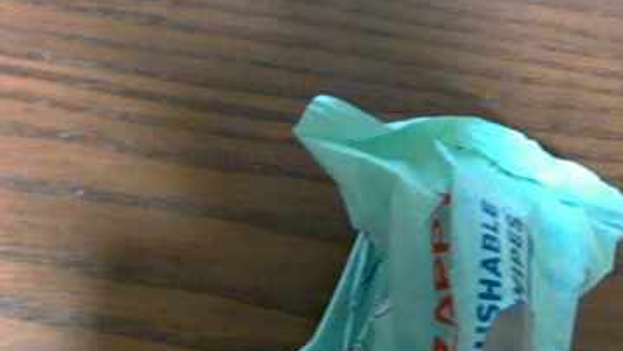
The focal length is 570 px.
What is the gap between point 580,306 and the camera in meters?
0.139

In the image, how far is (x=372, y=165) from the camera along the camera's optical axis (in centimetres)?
9.9

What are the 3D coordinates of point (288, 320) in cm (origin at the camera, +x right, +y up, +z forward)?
(-0.5, -3.3, 12.7)

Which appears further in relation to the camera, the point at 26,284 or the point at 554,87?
the point at 554,87

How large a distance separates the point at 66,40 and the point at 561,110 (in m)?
0.129

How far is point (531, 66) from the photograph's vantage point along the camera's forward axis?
156 mm

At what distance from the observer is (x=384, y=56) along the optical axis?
0.150 meters

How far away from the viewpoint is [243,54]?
0.471ft

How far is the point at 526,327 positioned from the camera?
0.086 m

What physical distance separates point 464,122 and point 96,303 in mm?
86

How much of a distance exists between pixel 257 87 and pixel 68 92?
0.044m

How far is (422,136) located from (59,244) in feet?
0.267

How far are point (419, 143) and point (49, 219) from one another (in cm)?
8.2

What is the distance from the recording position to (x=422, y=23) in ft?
0.506

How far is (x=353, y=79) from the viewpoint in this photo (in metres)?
0.146

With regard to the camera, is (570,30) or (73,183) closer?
(73,183)

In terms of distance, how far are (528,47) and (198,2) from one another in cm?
9.0

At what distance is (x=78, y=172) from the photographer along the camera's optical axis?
0.129 meters

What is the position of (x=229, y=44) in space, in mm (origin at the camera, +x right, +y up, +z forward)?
(-20, 33, 144)

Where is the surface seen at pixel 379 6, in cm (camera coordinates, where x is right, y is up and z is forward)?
(1.8, 4.5, 15.4)

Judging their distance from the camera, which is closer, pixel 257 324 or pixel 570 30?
pixel 257 324
